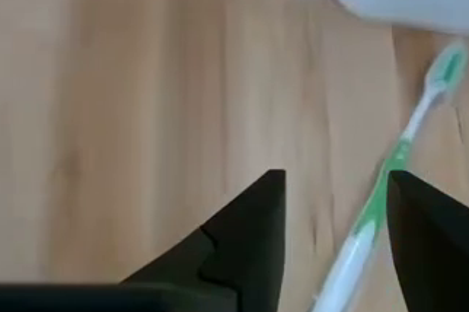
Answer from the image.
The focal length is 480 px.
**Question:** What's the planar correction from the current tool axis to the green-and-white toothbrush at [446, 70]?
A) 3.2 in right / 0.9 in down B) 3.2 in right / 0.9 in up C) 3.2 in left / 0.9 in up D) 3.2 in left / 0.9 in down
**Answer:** A)

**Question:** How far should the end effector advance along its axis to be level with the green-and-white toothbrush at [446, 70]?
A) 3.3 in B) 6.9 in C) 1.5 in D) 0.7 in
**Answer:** B)

